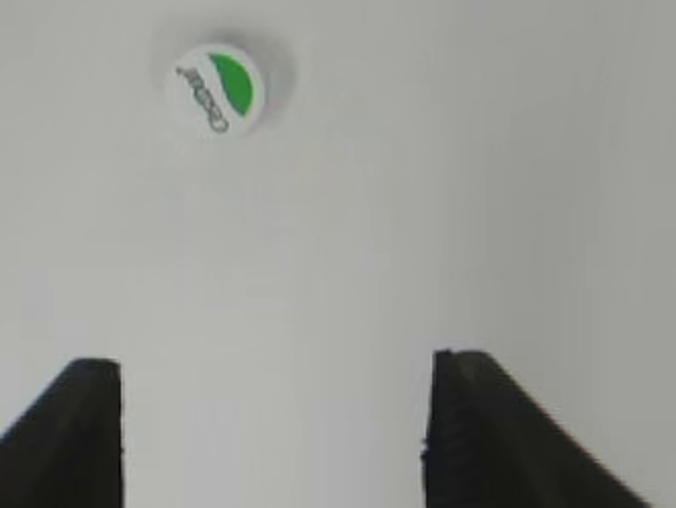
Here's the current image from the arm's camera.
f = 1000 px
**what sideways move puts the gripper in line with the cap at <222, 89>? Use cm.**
1.3 centimeters left to line up with the cap at <222, 89>.

